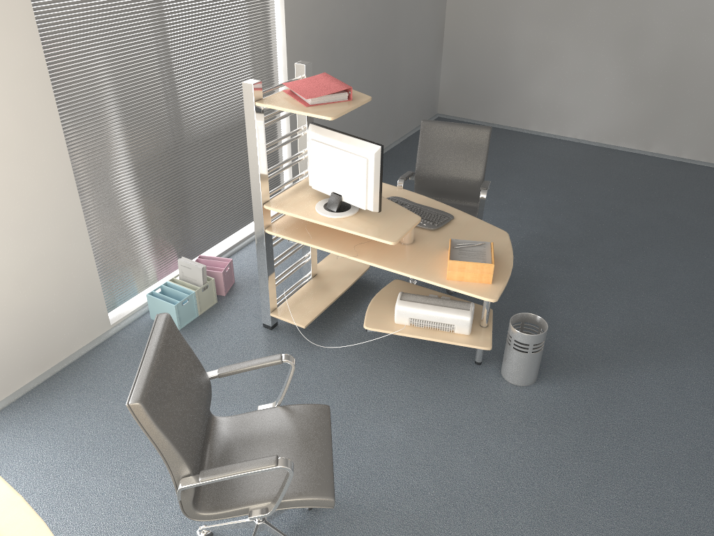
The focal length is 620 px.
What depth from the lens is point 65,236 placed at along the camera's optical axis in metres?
3.42

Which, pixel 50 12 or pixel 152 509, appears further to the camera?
pixel 50 12

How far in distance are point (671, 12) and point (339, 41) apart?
3296mm

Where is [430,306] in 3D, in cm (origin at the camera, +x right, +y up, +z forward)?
(41, -21, 346)

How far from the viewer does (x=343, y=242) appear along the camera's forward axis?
11.3 ft

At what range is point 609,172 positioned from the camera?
20.4ft

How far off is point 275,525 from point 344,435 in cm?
61

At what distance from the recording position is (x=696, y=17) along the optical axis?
5886mm

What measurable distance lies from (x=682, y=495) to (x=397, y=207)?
2.00m

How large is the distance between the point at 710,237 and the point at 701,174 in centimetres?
142

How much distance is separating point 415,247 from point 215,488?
1673mm

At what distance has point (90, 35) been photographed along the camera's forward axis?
3303mm

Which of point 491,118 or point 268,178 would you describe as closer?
point 268,178

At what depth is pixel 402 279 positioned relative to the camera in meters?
4.48

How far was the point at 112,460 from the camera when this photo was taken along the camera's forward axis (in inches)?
120

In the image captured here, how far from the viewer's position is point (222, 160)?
4.50 metres

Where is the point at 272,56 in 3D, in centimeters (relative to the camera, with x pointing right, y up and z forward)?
(-64, 160, 468)

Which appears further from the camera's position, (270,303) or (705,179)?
(705,179)

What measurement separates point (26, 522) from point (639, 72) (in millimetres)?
6537

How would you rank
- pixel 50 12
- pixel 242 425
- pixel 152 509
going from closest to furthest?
pixel 242 425, pixel 152 509, pixel 50 12

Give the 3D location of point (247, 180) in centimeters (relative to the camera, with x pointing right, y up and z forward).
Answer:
(-86, 68, 482)

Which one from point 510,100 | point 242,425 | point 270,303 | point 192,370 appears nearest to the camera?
point 192,370

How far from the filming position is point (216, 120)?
4.33 metres
